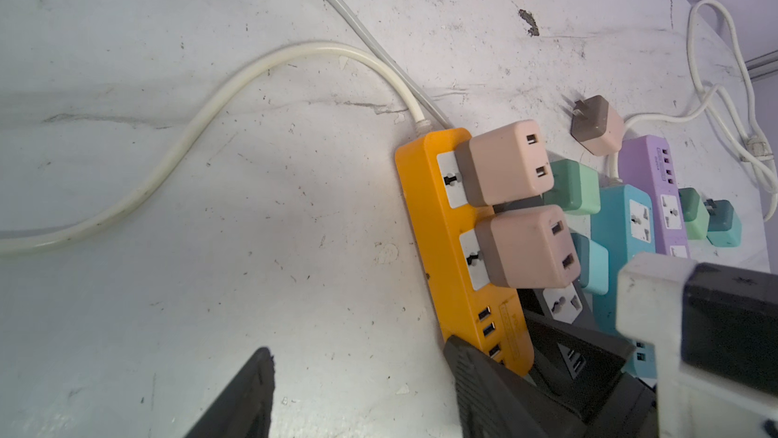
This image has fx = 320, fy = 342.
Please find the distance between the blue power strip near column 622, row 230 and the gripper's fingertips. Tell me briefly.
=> 30.7 centimeters, roughly.
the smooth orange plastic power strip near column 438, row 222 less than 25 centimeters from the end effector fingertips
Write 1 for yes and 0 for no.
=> 1
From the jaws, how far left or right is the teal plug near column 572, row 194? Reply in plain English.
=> For the teal plug near column 572, row 194: 17.6 centimeters to the right.
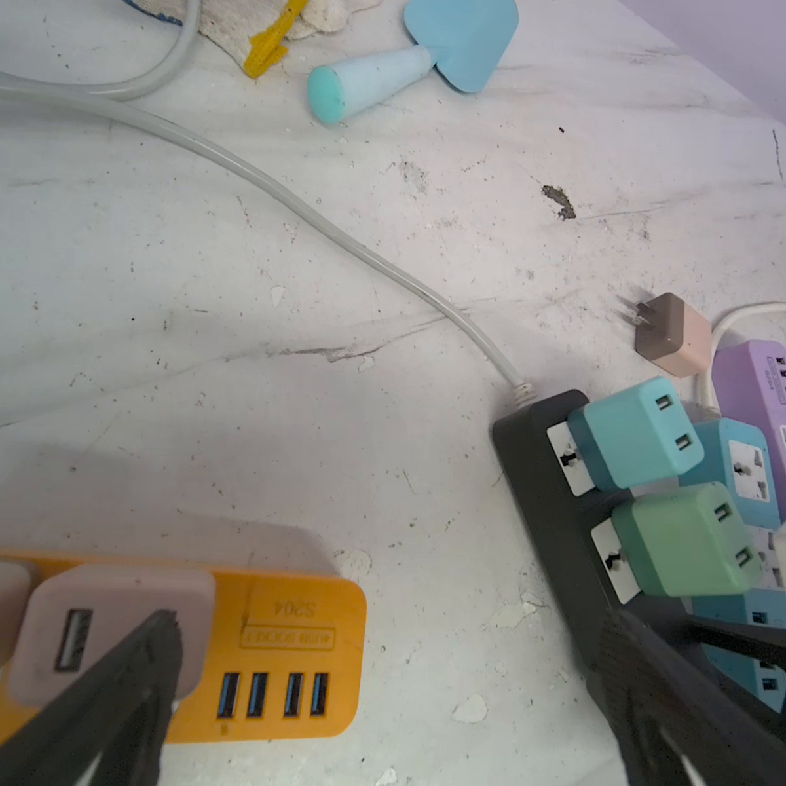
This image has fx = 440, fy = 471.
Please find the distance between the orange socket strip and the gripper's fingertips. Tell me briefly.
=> 8.3 centimeters, roughly.
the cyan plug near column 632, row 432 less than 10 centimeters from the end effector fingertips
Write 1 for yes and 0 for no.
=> 0
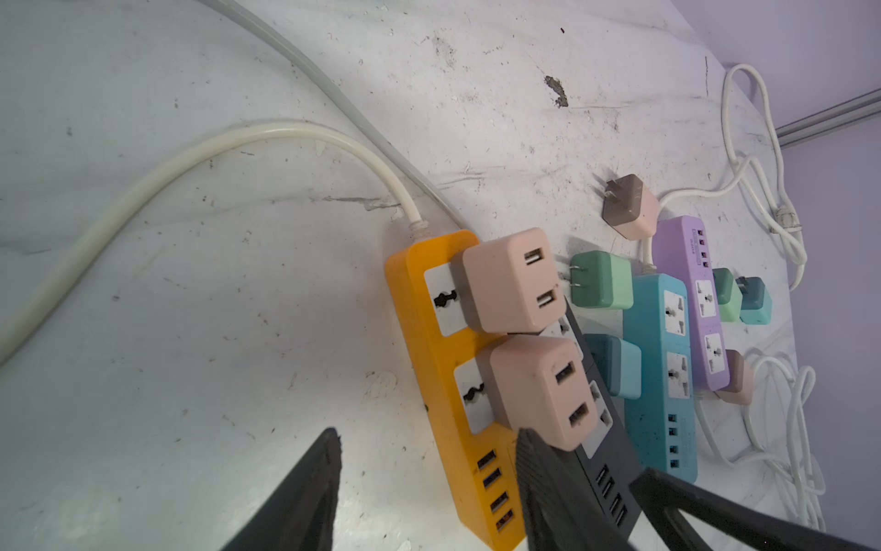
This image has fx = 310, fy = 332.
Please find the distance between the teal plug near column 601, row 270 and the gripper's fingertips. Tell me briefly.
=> 19.9 centimeters, roughly.
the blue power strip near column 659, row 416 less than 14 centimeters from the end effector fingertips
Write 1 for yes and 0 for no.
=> 0
